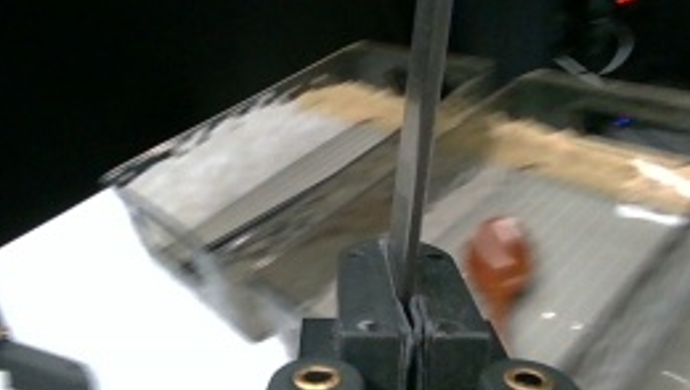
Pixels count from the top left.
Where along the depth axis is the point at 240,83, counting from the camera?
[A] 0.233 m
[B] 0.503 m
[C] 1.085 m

C

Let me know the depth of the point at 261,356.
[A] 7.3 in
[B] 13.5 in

B

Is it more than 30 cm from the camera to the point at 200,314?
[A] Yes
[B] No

A

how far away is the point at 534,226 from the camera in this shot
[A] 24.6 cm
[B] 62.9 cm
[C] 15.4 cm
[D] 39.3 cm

D

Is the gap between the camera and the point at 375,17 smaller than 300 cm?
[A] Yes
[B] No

A

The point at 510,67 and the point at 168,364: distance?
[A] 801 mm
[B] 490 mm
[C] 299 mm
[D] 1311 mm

D

